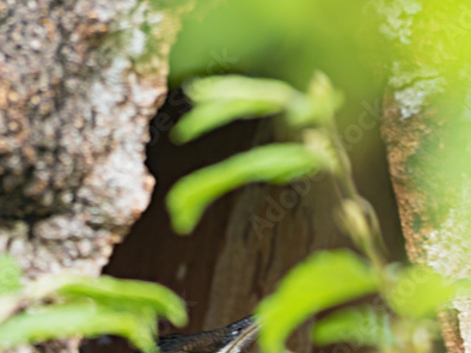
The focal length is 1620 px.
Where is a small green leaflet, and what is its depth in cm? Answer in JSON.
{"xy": [236, 177], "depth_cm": 35.5}
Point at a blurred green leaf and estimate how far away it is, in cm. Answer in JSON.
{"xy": [75, 324], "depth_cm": 40.3}
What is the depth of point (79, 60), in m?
0.59
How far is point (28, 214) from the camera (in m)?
0.58
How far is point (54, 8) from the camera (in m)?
0.58
